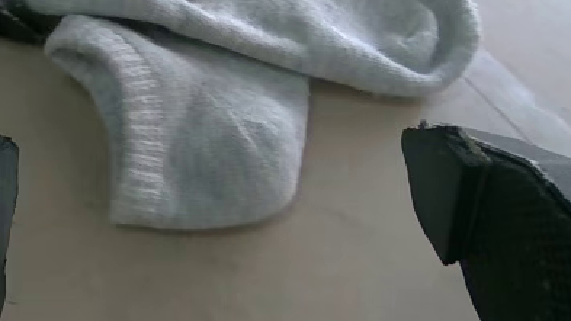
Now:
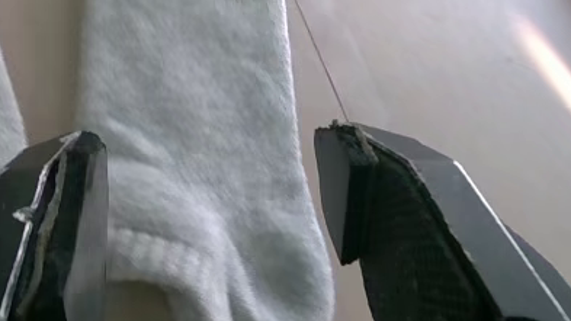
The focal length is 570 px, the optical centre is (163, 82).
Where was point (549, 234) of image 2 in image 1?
out of view
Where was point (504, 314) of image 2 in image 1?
on the gripper
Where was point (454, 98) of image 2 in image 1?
out of view
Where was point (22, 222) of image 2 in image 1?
on the gripper
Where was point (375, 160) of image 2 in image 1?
on the gripper
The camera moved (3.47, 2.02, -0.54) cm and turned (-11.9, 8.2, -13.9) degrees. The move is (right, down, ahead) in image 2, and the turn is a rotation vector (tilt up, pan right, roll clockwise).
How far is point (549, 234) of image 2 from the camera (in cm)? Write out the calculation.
In image 1: out of view, so can't triangulate
Depth ≈ 20.6 cm
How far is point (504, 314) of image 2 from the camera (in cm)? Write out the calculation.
In image 1: it moves with the camera, so can't triangulate
Depth ≈ 5.5 cm
